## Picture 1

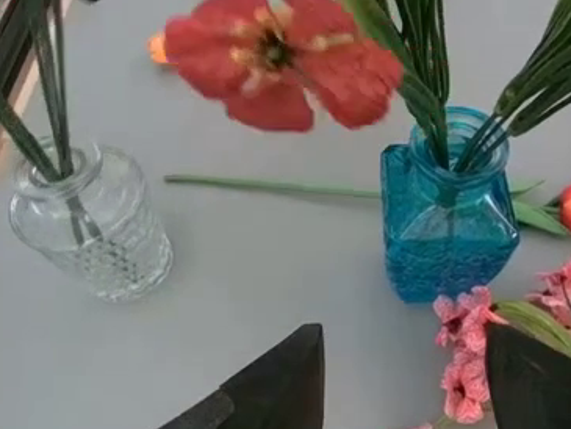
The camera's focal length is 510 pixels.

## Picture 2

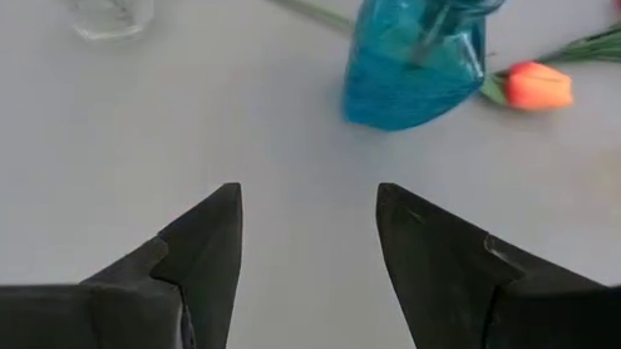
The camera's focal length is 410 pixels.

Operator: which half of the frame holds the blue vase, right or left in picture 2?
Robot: right
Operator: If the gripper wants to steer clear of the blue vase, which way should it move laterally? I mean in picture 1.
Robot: left
